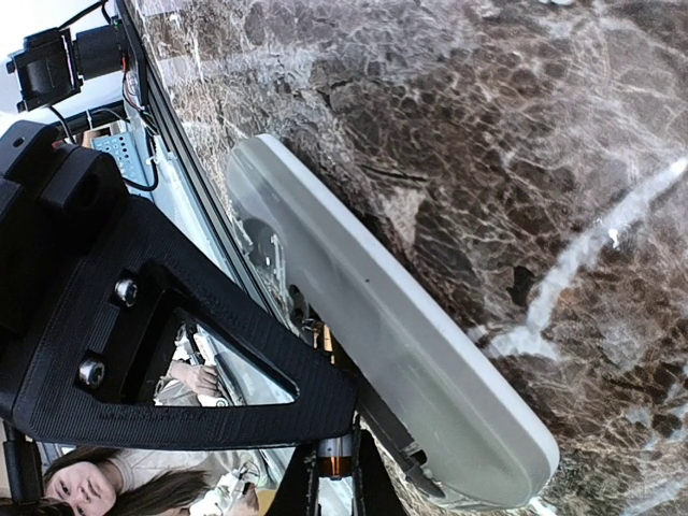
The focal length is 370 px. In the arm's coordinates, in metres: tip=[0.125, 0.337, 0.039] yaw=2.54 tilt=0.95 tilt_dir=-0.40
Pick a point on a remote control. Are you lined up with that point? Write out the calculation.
Remote control: at (390, 432)
Spot straight below the gripper: (416, 389)
Gap right in the picture ≈ 0.009 m (as if seen from straight overhead; perspective puts the point's pixel left of the landing spot)
Gap up in the picture ≈ 0.008 m (as if seen from straight overhead; perspective puts the point's pixel below the landing spot)
Picture right, in the arm's axes = (cos(yaw), sin(yaw)) = (cos(2.54), sin(2.54)) = (-0.824, 0.566)
Picture up, in the arm's axes = (-sin(yaw), cos(yaw)) = (-0.566, -0.824)
Move = gap right × picture right + gap up × picture up = 0.009 × (-0.824, 0.566) + 0.008 × (-0.566, -0.824) = (-0.012, -0.001) m
Target = tip + move = (0.125, 0.337) + (-0.012, -0.001) = (0.113, 0.336) m
Distance to move = √((-0.012)² + (-0.001)²) = 0.012 m
Lined up (within 0.02 m)? 0.012 < 0.02, so yes
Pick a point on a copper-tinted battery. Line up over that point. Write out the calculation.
Copper-tinted battery: at (333, 456)
Spot straight below the gripper: (416, 389)
Gap right in the picture ≈ 0.006 m (as if seen from straight overhead; perspective puts the point's pixel left of the landing spot)
Gap up in the picture ≈ 0.008 m (as if seen from straight overhead; perspective puts the point's pixel below the landing spot)
Picture right, in the arm's axes = (cos(yaw), sin(yaw)) = (cos(2.54), sin(2.54)) = (-0.824, 0.566)
Picture up, in the arm's axes = (-sin(yaw), cos(yaw)) = (-0.566, -0.824)
Move = gap right × picture right + gap up × picture up = 0.006 × (-0.824, 0.566) + 0.008 × (-0.566, -0.824) = (-0.009, -0.003) m
Target = tip + move = (0.125, 0.337) + (-0.009, -0.003) = (0.116, 0.334) m
Distance to move = √((-0.009)² + (-0.003)²) = 0.009 m
Lined up to begin with (within 0.02 m)? 0.009 < 0.02, so yes
